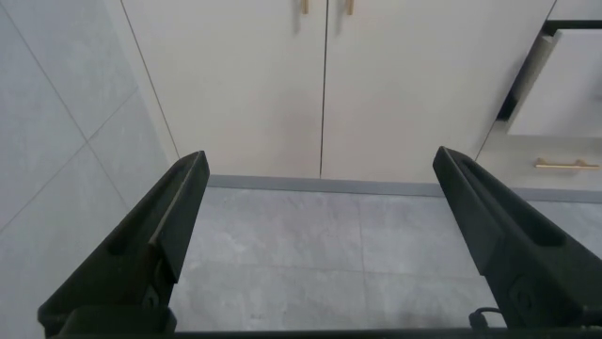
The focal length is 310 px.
am i right that the point at 96,118 is further from camera than the point at 221,185
a: No
b: Yes

a

From the camera, how far is the point at 355,95?
a: 27.0 inches
b: 12.7 inches

a

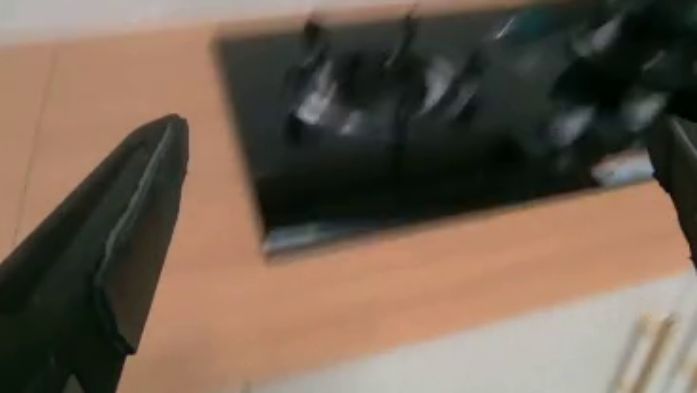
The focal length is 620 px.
am i right that the point at 665,223 is further from camera than the point at 558,135
a: Yes
b: No

b

From the camera, how far is the point at 80,40?
a: 203.2 inches
b: 55.7 inches
c: 29.2 inches
d: 106.4 inches

c

